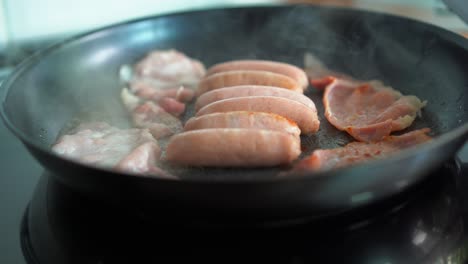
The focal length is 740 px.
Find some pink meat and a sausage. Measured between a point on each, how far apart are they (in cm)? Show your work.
Pink meat: at (361, 151), depth ~ 52.5 cm
Sausage: at (232, 148), depth ~ 49.6 cm
Difference in the image plane ~ 9.2 cm
Depth difference = 52.5 - 49.6 = 2.9 cm
Total distance = sqrt(difference in the image plane**2 + depth difference**2) = sqrt(9.2**2 + 2.9**2) = 9.6 cm
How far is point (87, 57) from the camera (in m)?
0.675
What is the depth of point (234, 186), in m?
0.410
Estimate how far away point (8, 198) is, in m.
0.541
